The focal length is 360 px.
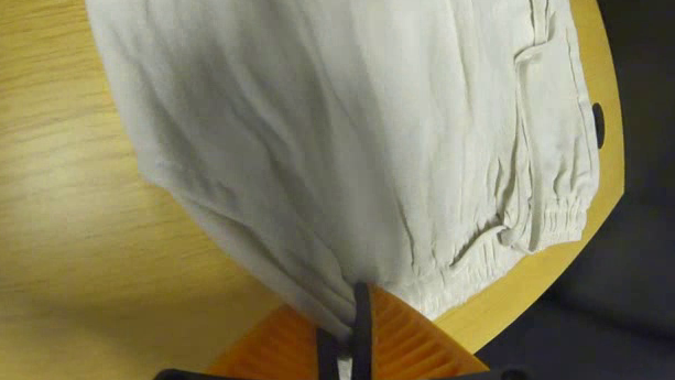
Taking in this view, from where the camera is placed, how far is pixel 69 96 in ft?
0.280

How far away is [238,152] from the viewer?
0.369ft

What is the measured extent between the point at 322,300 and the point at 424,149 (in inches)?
3.33

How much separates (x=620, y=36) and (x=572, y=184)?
352 millimetres

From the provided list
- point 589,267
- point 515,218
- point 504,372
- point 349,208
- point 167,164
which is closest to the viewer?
point 504,372

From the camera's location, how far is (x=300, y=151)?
123 millimetres

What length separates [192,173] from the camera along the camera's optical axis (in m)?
0.106

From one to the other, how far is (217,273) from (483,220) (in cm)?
13.9

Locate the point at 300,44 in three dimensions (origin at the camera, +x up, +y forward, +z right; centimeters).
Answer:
(5.7, 11.3, -1.3)

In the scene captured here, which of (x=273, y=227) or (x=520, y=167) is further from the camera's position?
(x=520, y=167)

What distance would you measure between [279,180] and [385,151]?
47 millimetres

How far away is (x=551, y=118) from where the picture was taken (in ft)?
0.729

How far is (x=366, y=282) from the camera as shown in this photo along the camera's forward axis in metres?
0.143

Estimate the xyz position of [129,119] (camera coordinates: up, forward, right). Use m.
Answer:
(0.022, 0.094, -0.065)

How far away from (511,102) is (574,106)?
122 millimetres

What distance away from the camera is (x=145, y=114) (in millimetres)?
96

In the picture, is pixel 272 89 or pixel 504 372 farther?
pixel 272 89

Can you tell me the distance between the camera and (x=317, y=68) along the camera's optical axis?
11.8 centimetres

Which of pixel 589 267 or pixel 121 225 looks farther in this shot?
pixel 589 267

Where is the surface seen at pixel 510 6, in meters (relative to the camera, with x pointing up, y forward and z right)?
(0.139, 0.191, 0.122)

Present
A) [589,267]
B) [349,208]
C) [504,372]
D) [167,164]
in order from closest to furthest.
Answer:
[504,372] < [167,164] < [349,208] < [589,267]

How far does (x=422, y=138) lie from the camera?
0.151m

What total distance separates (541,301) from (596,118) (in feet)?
1.210
